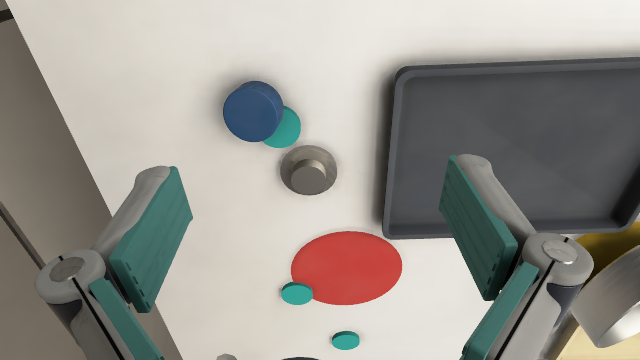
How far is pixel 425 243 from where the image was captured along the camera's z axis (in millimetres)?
333

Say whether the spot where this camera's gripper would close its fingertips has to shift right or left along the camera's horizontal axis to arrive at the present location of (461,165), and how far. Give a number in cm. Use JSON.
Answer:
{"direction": "right", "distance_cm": 5.0}

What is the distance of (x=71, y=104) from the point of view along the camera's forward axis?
0.250 m

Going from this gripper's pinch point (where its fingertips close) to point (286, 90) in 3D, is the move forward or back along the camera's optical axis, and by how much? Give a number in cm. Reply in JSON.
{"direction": "forward", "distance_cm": 10.9}

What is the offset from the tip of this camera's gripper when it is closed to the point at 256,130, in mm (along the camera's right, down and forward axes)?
(-39, -35, 99)

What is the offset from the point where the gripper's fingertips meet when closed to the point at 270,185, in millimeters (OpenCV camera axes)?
(-38, 2, 156)

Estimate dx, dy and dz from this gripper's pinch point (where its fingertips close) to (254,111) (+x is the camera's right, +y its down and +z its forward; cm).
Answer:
(-3.9, -4.6, 9.3)

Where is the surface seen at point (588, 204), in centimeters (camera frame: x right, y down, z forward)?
(22.4, 2.0, 30.3)

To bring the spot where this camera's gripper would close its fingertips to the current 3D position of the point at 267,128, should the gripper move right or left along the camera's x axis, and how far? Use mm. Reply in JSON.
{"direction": "left", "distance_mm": 32}

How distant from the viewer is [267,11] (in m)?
0.216

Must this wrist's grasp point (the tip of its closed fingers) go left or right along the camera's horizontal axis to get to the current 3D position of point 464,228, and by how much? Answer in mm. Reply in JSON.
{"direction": "right", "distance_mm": 49}

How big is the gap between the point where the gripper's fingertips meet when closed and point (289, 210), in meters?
0.174

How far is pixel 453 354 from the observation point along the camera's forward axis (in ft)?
1.465

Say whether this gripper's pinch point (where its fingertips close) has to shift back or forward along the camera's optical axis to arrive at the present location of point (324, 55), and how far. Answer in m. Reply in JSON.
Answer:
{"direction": "forward", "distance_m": 0.095}

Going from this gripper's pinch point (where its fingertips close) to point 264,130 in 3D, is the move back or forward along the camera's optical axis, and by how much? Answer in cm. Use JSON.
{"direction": "forward", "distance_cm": 9.8}

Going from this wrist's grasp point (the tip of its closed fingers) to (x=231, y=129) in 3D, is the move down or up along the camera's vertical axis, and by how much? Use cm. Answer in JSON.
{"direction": "up", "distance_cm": 3.5}

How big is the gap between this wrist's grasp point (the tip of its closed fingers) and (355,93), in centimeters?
12.9

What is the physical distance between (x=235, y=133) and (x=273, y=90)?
38mm

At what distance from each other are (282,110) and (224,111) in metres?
0.037

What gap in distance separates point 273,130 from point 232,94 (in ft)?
0.110
